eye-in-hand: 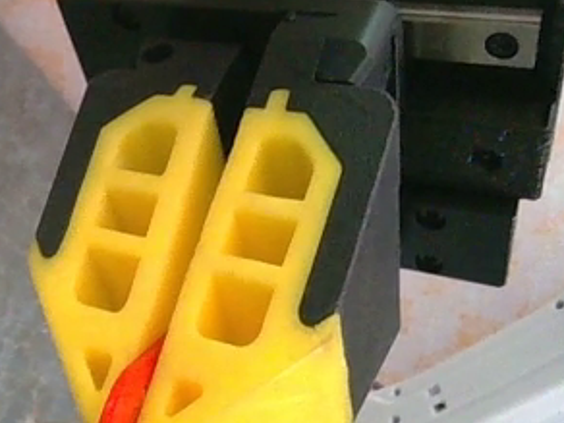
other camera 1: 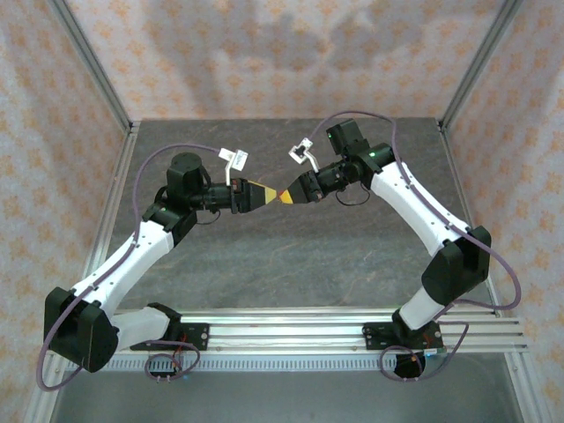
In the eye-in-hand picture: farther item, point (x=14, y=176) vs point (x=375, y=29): point (x=14, y=176)
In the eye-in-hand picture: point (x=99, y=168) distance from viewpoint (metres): 0.13
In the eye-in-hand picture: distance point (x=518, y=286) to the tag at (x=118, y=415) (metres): 0.70
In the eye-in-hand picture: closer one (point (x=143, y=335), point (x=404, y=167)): point (x=143, y=335)
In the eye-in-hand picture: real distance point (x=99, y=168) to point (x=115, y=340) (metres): 0.03
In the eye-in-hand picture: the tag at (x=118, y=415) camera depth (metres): 0.11
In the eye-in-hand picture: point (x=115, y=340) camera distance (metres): 0.12
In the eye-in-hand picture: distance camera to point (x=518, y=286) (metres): 0.76
